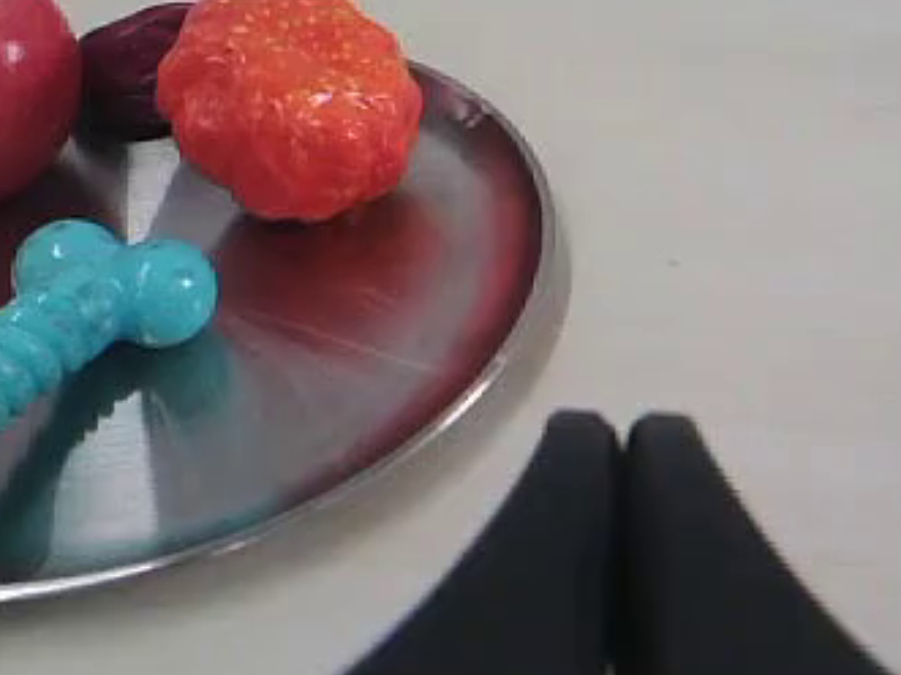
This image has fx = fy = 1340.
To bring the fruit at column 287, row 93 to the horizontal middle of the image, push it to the right.
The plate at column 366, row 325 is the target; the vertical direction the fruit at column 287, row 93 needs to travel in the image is down.
